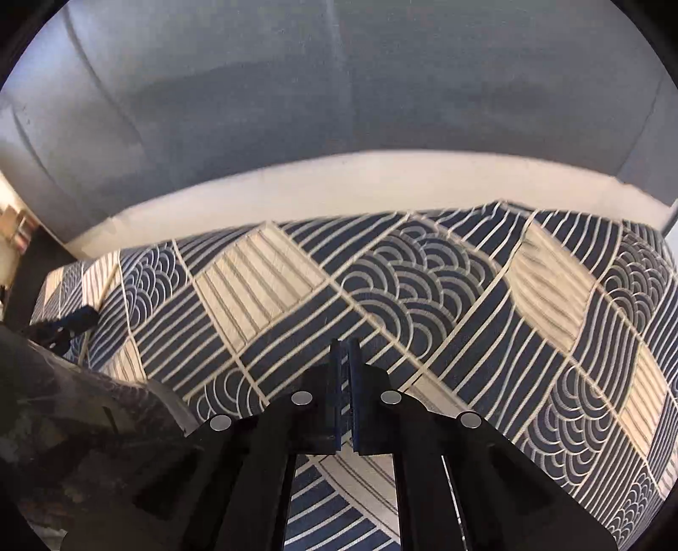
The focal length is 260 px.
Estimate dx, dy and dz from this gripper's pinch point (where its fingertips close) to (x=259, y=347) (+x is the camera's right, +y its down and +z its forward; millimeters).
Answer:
(-47, 2, 15)

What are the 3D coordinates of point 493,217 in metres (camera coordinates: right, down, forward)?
(0.114, -0.048, 0.165)

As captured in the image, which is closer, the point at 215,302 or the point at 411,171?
the point at 215,302

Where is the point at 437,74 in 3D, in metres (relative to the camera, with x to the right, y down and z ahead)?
(0.068, -0.143, 0.127)

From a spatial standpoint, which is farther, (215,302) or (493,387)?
(215,302)

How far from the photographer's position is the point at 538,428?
9.6 cm

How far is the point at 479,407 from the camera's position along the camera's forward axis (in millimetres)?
107

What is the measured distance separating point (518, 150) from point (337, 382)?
23.9cm

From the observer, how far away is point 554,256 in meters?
0.14

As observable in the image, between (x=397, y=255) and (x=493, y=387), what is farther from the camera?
(x=397, y=255)

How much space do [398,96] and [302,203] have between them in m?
0.11

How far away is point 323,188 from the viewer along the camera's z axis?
0.20 metres

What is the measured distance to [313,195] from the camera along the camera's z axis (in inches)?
7.86

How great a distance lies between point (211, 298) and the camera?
16.5 cm

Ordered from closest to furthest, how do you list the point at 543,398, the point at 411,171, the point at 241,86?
the point at 543,398 < the point at 241,86 < the point at 411,171

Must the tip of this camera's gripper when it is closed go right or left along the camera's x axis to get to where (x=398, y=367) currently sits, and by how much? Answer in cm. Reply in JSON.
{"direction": "right", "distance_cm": 3.0}

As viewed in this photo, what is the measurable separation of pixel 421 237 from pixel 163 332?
19.5 cm

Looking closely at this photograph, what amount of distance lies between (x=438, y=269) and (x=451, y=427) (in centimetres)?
10.3

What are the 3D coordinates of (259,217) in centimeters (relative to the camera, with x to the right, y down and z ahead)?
(-6.3, -5.2, 19.7)

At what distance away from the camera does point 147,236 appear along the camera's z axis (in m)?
0.22

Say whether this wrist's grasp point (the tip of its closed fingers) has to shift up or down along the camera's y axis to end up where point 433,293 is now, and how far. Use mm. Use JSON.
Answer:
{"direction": "up", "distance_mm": 30}

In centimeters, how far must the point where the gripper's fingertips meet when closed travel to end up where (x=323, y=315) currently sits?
2.8

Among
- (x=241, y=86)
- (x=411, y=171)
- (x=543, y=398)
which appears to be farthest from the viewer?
(x=411, y=171)

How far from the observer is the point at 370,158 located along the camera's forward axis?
197mm

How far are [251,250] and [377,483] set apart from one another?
6.61 inches

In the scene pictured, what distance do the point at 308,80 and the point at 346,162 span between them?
0.08 meters

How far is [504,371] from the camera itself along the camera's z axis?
114 millimetres
